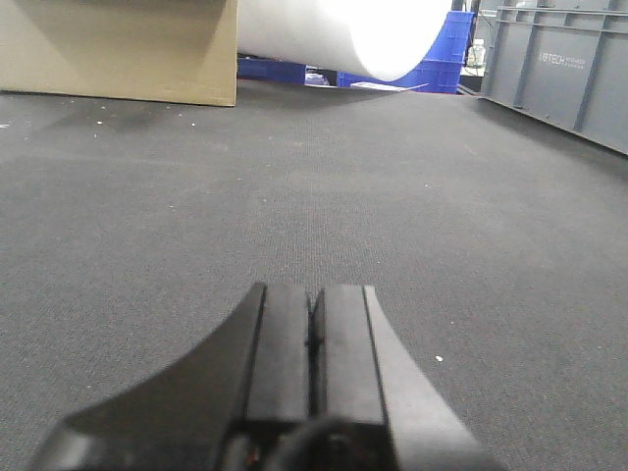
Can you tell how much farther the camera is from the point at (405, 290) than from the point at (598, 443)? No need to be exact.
13 centimeters.
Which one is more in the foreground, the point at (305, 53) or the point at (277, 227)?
The point at (277, 227).
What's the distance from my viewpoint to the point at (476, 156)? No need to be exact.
78 centimeters.
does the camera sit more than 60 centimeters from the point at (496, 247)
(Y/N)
N.
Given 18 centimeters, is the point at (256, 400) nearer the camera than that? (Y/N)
Y.
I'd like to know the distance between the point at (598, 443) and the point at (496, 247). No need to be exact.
23 centimeters.
